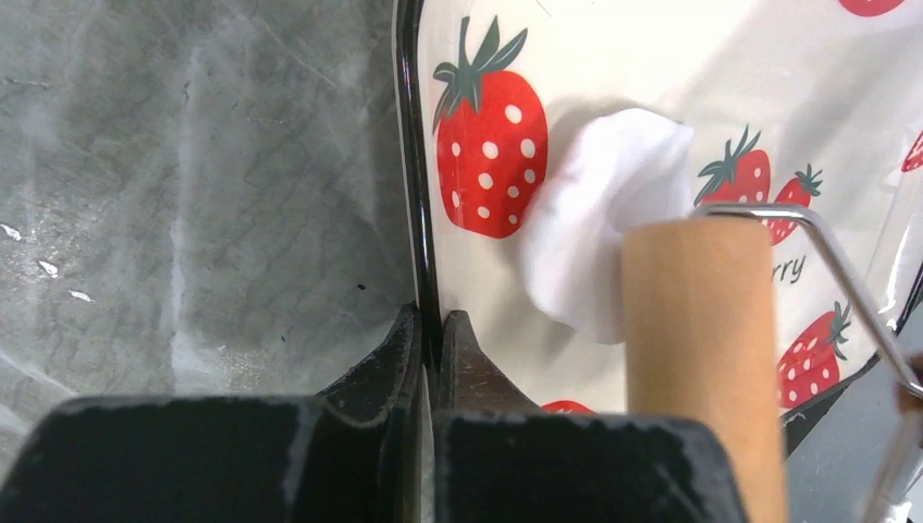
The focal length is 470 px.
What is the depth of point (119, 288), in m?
0.12
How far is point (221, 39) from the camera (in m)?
0.11
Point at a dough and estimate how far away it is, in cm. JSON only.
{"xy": [593, 207], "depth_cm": 15.7}
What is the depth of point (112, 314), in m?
0.12
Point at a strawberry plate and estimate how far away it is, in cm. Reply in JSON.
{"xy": [610, 55], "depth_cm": 15.2}
